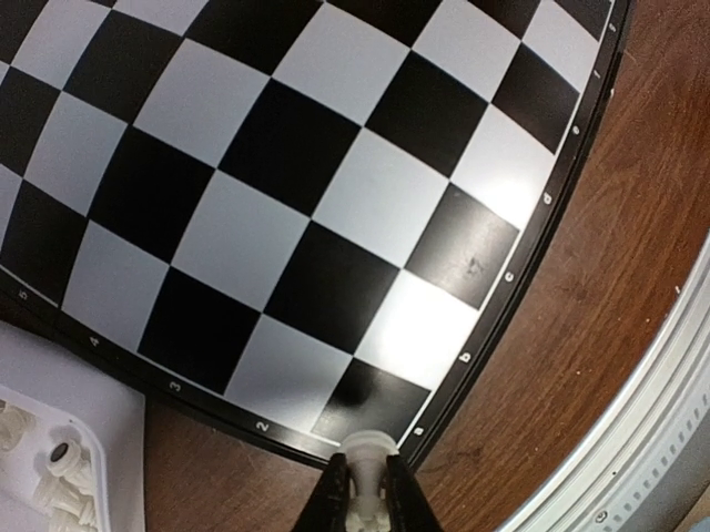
Report the depth value at pixel (x=385, y=390). Report lengths in centimeters. Roughly is fine. Leave out the unit.
Answer:
12
Report the depth value at pixel (x=518, y=207). Report lengths in centimeters. Roughly is fine. Leave out the unit.
Answer:
12
Report the depth value at pixel (x=196, y=396). Report lengths in centimeters. Roughly is fine. Leave out the unit.
Answer:
11
Report the depth value at pixel (x=643, y=24). Report lengths in centimeters. Roughly is fine. Leave out the unit.
Answer:
14
Report the depth value at pixel (x=368, y=328). Report lengths in centimeters. Roughly is fine. Leave out the unit.
Answer:
12
